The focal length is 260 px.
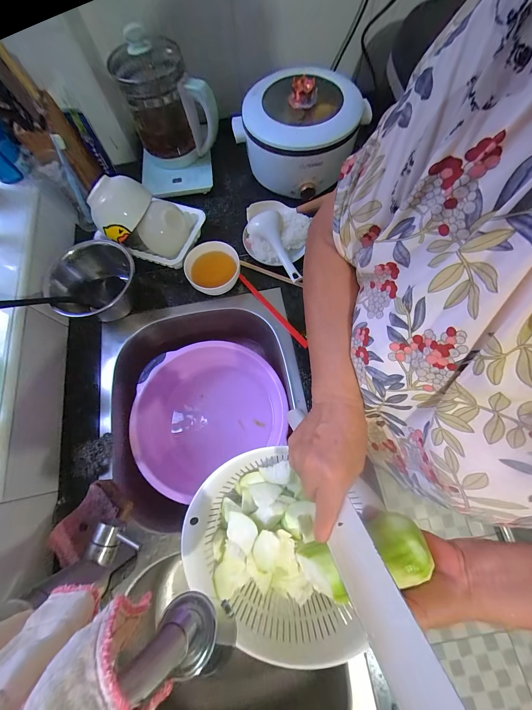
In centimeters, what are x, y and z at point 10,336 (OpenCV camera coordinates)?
(-45.8, -3.3, 46.8)

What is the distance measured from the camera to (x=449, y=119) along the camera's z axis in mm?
164

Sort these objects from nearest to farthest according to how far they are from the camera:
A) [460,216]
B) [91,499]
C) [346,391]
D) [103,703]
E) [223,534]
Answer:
[103,703]
[460,216]
[346,391]
[223,534]
[91,499]

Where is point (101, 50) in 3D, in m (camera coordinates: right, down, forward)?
(-0.385, -0.710, 0.610)

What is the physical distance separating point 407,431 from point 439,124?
0.891 ft

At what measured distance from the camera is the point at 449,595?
0.239 metres

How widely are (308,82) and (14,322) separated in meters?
0.756

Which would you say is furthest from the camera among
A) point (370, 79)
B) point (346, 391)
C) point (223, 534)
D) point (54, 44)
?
point (370, 79)

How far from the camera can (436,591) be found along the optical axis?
24.1cm

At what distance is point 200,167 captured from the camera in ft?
2.124

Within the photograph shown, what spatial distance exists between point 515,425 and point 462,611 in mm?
178

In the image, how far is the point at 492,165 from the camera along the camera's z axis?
0.158 m

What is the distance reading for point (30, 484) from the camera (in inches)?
16.93

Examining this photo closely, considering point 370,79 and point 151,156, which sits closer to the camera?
point 151,156

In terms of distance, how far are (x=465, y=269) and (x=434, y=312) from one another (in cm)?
3.7

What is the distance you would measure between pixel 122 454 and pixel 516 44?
65.9cm

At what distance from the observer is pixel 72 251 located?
51.0cm

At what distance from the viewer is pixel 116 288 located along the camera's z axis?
0.588 meters

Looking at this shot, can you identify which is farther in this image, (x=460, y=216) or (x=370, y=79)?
(x=370, y=79)

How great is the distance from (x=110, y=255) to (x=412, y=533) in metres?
0.685

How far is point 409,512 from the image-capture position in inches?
17.04

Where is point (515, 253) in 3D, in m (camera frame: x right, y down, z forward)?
(0.156, -0.063, 0.164)

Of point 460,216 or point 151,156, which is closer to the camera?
point 460,216
